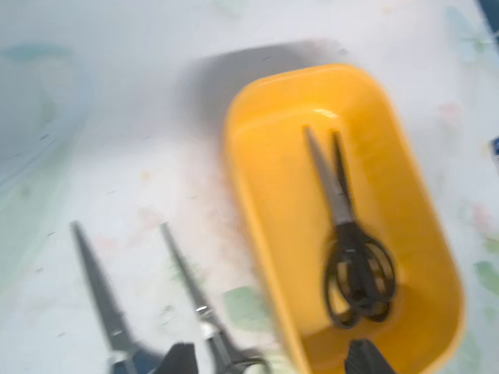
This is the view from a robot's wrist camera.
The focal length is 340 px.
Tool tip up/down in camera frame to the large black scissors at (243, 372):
down
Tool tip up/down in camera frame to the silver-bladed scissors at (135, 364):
down
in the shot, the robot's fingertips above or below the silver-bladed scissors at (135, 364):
above
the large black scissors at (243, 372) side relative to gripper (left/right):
left
